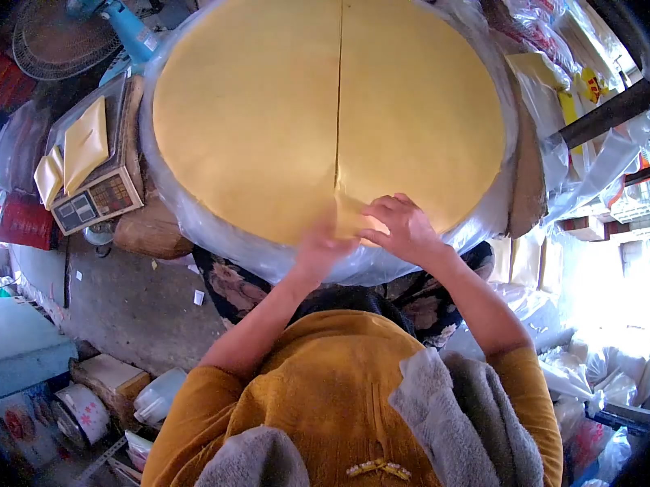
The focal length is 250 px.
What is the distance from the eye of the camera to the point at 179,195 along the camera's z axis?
15.61 inches

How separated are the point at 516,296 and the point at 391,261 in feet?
1.951

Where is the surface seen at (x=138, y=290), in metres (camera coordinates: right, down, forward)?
(-0.766, 0.198, 0.807)

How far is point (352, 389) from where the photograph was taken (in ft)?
0.803

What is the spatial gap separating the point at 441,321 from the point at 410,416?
1.123 ft

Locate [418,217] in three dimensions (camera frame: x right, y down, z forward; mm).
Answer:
(128, -34, 324)

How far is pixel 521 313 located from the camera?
2.312 ft

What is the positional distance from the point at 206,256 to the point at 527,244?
924 millimetres

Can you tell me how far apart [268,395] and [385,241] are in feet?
0.824

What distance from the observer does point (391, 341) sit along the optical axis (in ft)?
1.098

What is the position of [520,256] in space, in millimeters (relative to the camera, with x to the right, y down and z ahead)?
(633, 47, 629)

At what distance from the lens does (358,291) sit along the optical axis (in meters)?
0.496

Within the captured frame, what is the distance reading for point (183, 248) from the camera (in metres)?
0.440

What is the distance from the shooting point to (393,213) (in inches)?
13.14

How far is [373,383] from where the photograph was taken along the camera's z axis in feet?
0.837

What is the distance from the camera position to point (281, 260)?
0.417 meters

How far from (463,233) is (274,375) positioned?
413 millimetres
